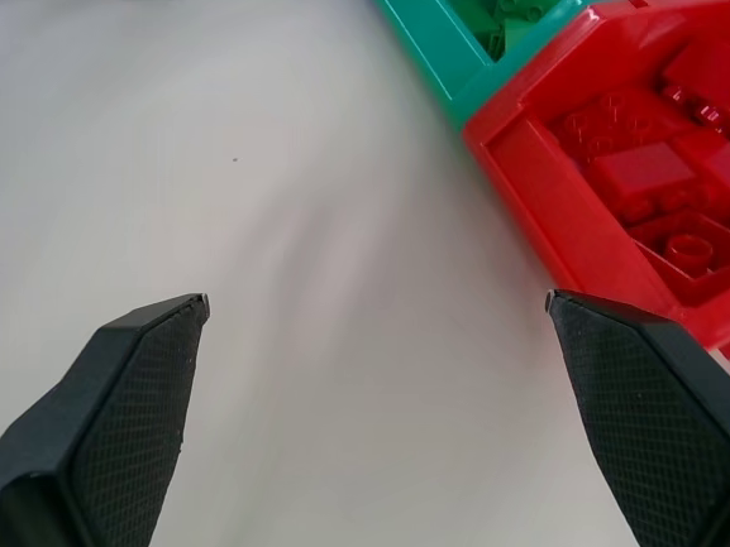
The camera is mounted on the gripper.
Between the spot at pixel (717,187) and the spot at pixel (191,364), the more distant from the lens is the spot at pixel (717,187).
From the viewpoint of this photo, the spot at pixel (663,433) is 2.6 inches away.
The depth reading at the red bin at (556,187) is 7.4 inches.
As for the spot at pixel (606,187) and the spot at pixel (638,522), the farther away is the spot at pixel (606,187).
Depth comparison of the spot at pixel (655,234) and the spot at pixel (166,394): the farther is the spot at pixel (655,234).
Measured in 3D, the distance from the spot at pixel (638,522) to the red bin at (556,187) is 5.4 inches.
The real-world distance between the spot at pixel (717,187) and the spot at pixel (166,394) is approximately 7.9 inches.
